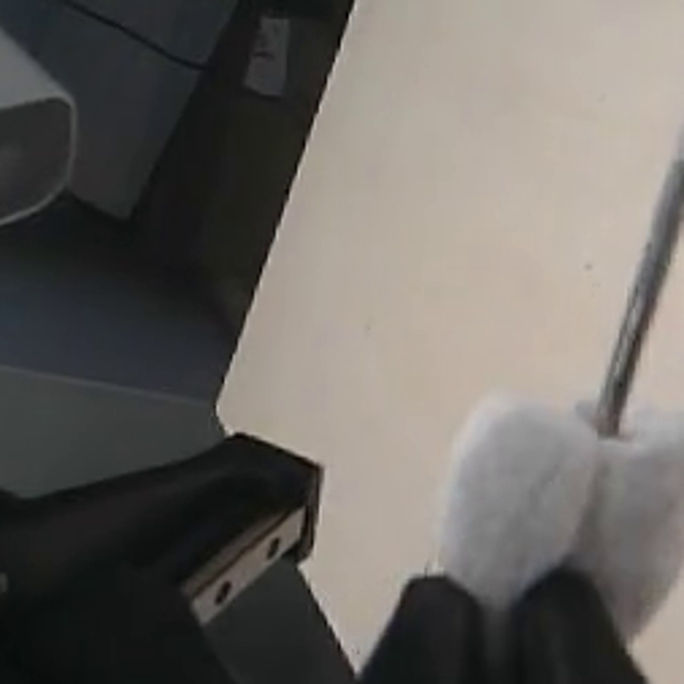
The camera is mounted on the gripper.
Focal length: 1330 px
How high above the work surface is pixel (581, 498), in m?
Its height is 0.204 metres.
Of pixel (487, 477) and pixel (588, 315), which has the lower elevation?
Pixel (588, 315) is lower.
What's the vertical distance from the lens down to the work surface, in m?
It's 0.265 metres up.
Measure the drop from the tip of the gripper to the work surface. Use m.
The drop is 0.205 metres.
